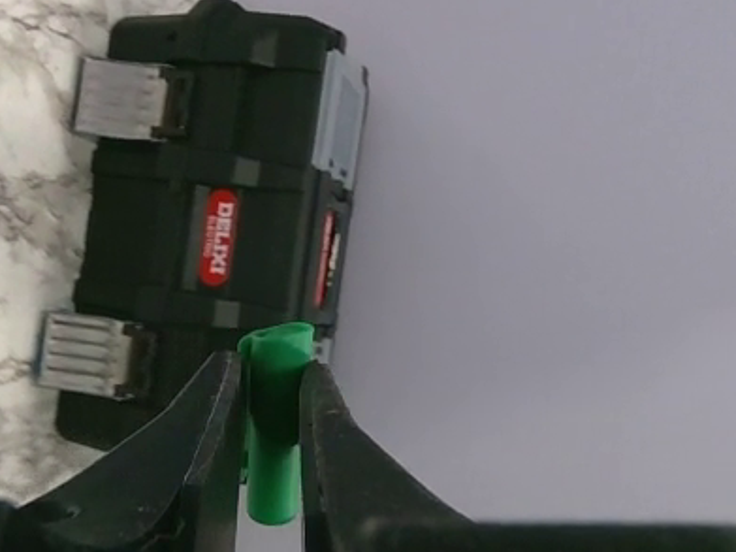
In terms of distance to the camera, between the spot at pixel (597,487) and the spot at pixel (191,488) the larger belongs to the spot at pixel (597,487).
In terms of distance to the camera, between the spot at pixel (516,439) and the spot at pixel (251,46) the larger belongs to the spot at pixel (516,439).
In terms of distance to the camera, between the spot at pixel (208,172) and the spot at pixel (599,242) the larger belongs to the spot at pixel (599,242).
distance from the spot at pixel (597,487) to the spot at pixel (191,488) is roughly 71.3 cm
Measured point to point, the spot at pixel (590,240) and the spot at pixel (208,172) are 38.2 cm apart.
